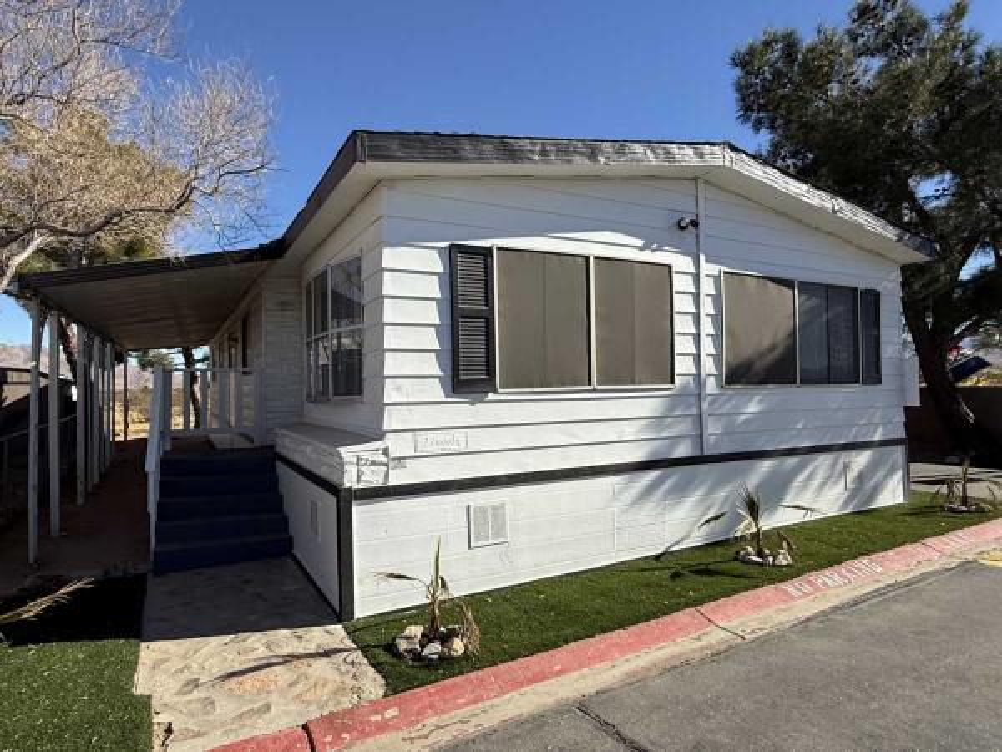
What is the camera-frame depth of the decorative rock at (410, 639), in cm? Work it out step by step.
Edge pixels: (409, 624), (409, 660)
Physical span across the view ≈ 22.0 cm
Apparent span = 660 − 624 = 36 px
Focal length ≈ 670 px
Depth = focal length × physical span / apparent span = 670 × 22.0 / 36 = 409.4 cm
